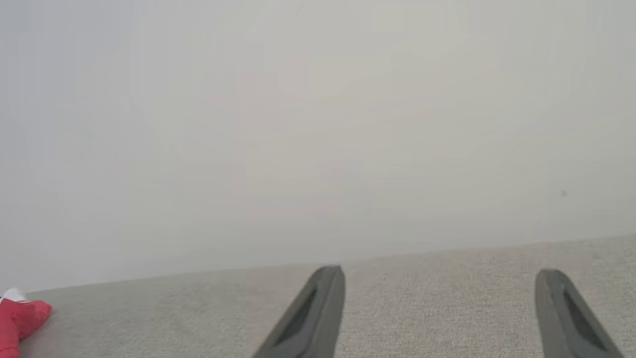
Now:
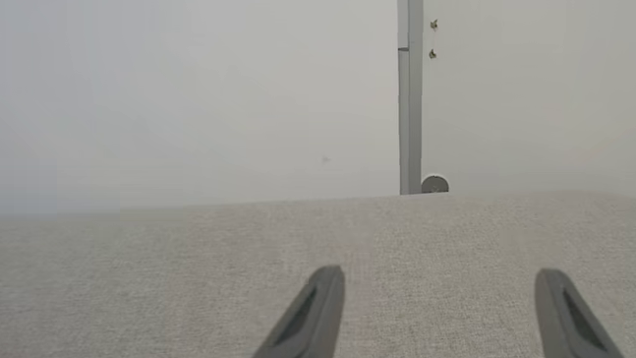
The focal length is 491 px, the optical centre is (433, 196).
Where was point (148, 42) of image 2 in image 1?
[403, 97]
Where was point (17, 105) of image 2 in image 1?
[298, 161]
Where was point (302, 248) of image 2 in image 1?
[596, 297]
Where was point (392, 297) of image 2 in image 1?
out of view
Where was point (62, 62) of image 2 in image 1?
[333, 122]
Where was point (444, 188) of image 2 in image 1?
out of view
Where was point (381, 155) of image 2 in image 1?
[622, 188]
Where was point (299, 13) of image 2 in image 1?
[539, 52]
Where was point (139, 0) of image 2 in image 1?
[396, 61]
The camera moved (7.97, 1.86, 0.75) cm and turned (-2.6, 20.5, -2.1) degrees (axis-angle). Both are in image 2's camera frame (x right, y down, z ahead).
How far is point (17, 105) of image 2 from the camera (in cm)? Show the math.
Same point in image 1: (298, 161)
Lens distortion: too large to triangulate
Depth: about 56.5 cm
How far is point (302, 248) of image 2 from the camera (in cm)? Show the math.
Same point in image 1: (596, 297)
Lens distortion: small
With the camera's turn undone = (596, 297) rotated by (2.6, -20.5, 2.1) degrees = (411, 272)
Disparity in x = 411 - 302 = 109 px
Pixels from centre = 411 - 433 = -22 px
Depth = (focal length * move right - pixels from centre * move ahead) / disparity = (491 * 7.97 - (-22) * 0.75) / 109 = (3913.27 - (-16.5)) / 109 = 3929.77 / 109 = 36.1 cm
